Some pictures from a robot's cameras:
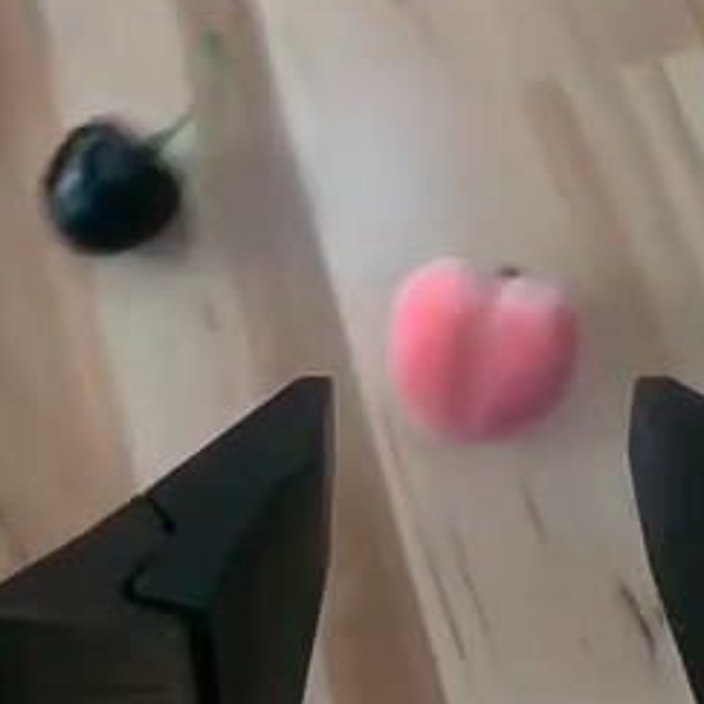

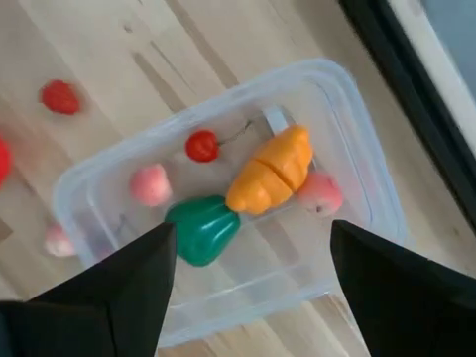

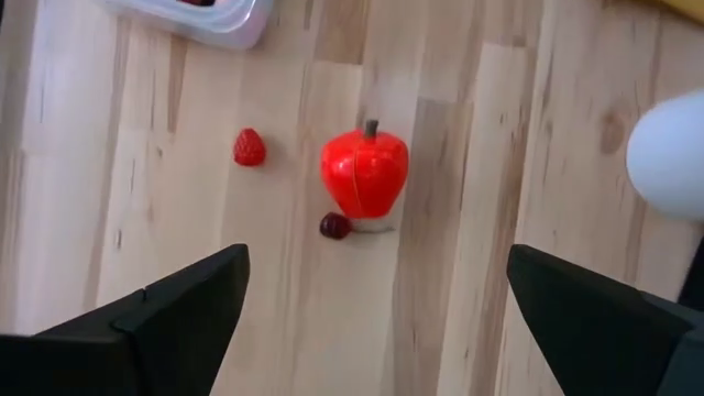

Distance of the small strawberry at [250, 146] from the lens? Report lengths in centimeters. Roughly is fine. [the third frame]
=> The range from the camera to the small strawberry at [250, 146] is 25 cm.
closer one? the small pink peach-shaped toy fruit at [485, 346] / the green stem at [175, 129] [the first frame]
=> The small pink peach-shaped toy fruit at [485, 346] and the green stem at [175, 129] differ in depth, and the closer of them is the small pink peach-shaped toy fruit.
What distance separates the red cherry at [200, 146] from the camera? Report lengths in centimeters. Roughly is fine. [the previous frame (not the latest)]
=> The distance from the camera to the red cherry at [200, 146] is 23 cm.
